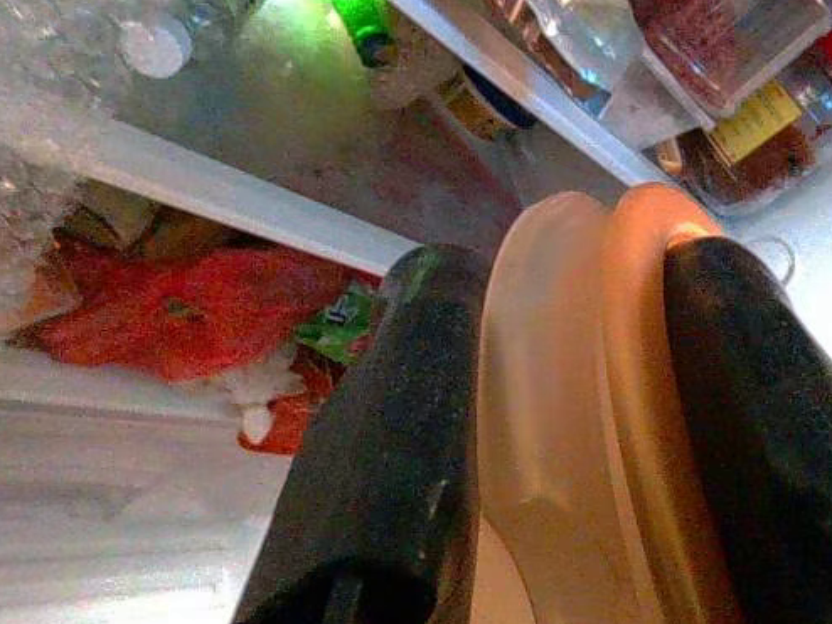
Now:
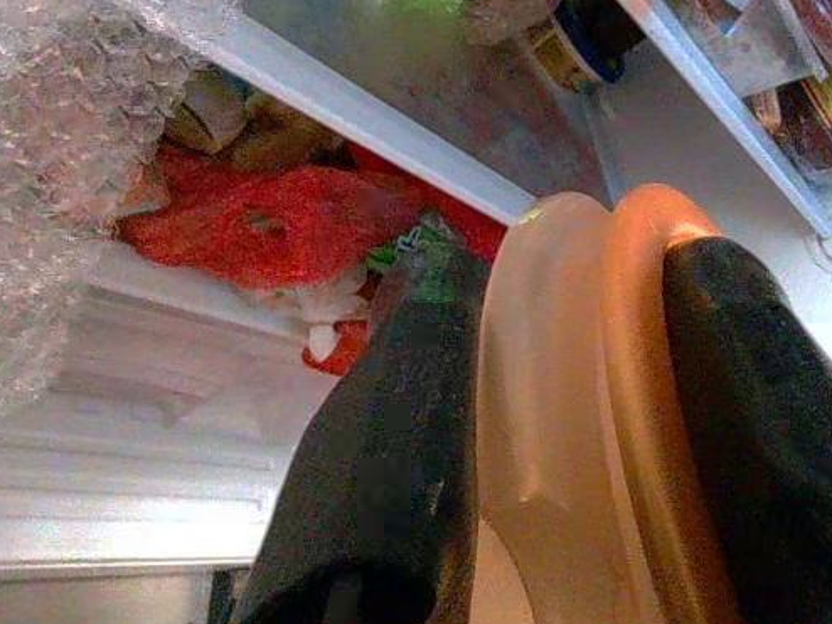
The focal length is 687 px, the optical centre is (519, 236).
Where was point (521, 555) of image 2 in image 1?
moved
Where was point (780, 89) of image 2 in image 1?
[678, 137]
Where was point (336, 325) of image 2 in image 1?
[269, 404]
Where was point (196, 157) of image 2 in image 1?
[105, 253]
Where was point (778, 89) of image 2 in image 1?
[677, 137]
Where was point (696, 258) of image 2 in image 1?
on the gripper
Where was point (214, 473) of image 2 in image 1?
[163, 561]
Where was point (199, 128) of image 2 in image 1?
[101, 226]
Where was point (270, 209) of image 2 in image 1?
[188, 297]
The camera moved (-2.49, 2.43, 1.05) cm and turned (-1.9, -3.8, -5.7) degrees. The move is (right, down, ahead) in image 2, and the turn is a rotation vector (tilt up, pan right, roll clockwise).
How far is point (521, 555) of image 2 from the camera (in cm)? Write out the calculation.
Match in image 1: it moved, so can't triangulate
Depth ~ 7.1 cm
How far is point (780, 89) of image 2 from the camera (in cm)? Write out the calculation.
Match in image 1: (678, 137)
Lens distortion: small
Without the rotation = (678, 137) rotated by (1.9, 3.8, 5.7) degrees = (738, 131)
Parallax in x = 738 - 780 = -42 px
Pixels from centre = 738 - 519 = 219 px
Depth = (focal length * move right - pixels from centre * move ahead) / parallax = (687 * (-2.49) - 219 * 1.05) / (-42) = (-1710.63 - 229.95) / (-42) = -1940.58 / (-42) = 46.2 cm
